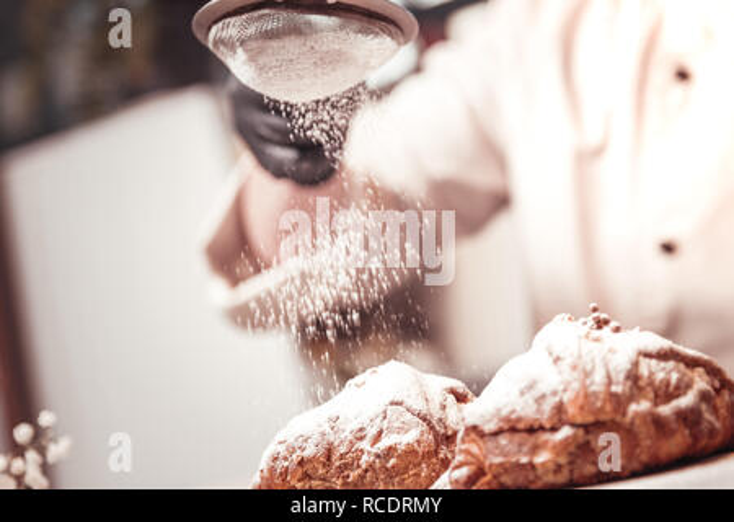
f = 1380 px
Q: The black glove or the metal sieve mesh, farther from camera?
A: black glove
